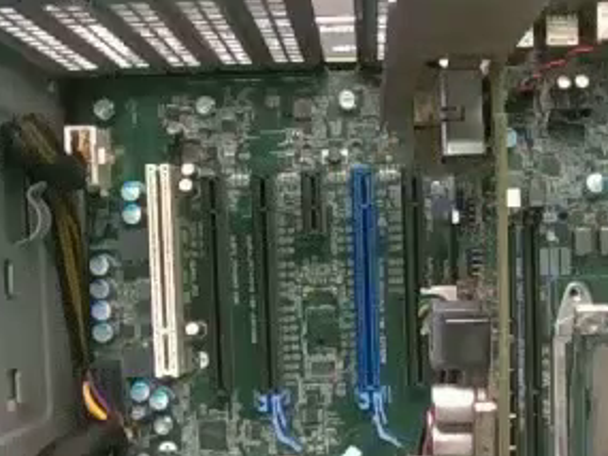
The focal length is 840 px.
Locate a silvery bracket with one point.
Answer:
(451, 26)

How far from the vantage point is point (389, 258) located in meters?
0.35

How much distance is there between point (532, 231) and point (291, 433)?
0.437ft

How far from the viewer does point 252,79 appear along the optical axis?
36.6 cm

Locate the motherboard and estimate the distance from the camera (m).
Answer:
[250, 431], 0.357 m

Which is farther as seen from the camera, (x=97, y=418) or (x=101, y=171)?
(x=101, y=171)

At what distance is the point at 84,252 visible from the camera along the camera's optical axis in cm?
36.2

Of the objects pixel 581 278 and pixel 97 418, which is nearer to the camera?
pixel 97 418

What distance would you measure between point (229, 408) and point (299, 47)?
0.15 meters

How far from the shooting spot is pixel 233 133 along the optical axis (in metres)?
0.36

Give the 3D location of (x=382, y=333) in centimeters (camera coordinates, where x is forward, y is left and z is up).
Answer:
(35.1, -3.4, -4.5)

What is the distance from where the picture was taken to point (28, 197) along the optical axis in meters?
0.32

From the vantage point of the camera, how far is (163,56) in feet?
1.11

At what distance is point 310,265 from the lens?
14.13 inches

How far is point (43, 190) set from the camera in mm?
337

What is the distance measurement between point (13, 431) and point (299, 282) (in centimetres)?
12.5

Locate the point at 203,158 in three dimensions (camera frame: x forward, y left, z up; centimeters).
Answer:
(36.6, 4.1, 2.9)

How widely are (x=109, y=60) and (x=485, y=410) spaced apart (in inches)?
10.07

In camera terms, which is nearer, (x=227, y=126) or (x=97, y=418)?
(x=97, y=418)
